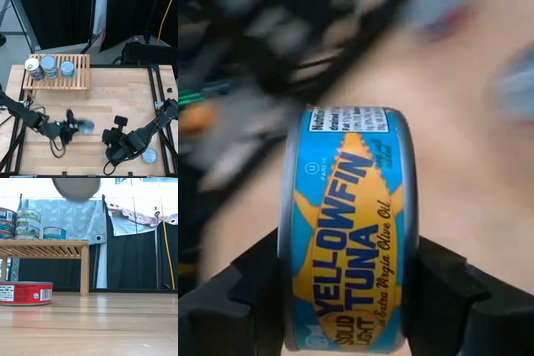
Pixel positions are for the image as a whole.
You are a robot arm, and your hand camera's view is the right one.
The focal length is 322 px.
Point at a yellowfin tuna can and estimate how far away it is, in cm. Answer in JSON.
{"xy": [350, 229], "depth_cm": 7.5}
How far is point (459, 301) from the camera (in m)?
0.062
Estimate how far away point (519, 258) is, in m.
0.253
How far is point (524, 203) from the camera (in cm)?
26.7
